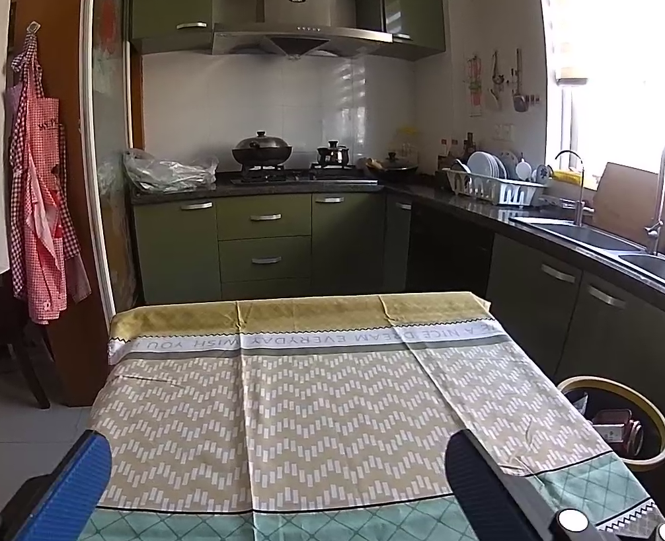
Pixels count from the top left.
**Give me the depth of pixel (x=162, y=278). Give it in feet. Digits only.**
6.2

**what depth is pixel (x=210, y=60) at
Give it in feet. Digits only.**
6.9

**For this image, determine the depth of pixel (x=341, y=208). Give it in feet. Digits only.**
6.7

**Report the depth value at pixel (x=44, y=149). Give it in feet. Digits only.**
3.5

